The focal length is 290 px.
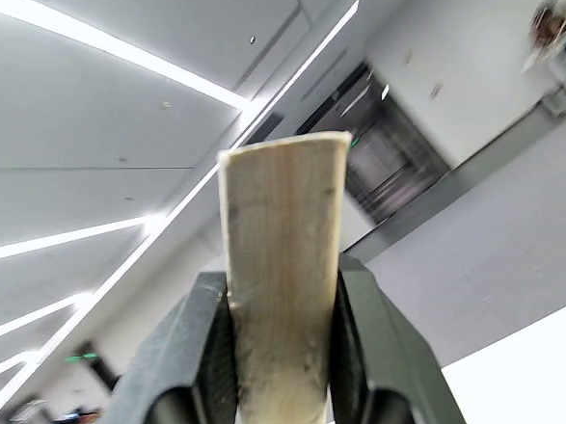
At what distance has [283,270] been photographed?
0.07 meters

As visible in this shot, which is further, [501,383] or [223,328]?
[501,383]

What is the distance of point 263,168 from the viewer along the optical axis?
0.06 metres

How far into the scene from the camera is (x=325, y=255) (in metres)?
0.07

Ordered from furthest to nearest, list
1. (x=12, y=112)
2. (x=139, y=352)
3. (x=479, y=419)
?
(x=12, y=112) → (x=479, y=419) → (x=139, y=352)

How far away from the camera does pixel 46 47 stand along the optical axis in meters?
1.75

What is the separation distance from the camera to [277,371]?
7.1cm

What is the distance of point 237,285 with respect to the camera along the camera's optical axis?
0.221ft

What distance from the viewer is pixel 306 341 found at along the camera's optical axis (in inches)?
2.72

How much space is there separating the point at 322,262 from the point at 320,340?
2.0cm

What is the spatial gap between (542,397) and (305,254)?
392 millimetres

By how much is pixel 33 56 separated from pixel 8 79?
19.4 centimetres

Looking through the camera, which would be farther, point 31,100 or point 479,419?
point 31,100

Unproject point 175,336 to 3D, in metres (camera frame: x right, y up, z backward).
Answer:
(-0.022, -0.026, -0.058)

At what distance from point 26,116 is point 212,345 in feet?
8.47

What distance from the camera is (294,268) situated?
0.214 ft

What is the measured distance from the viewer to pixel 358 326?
0.191ft

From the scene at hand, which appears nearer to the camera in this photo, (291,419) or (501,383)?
(291,419)

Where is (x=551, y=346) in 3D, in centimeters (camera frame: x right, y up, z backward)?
(31.8, -15.9, -32.9)

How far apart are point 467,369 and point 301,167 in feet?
1.53

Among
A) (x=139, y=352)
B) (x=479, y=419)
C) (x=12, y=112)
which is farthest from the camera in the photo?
(x=12, y=112)

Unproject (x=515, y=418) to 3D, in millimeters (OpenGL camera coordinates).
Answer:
(244, -216, -284)
